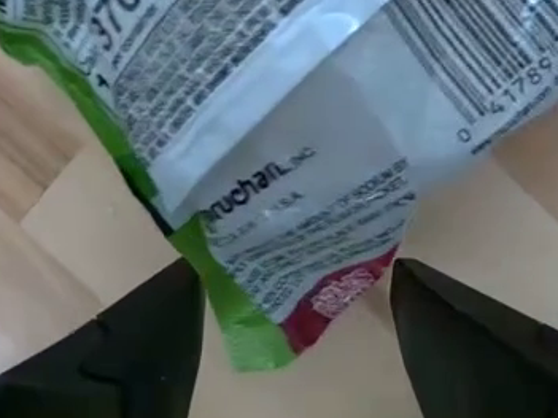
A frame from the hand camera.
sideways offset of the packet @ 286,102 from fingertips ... 0.2 inches left.
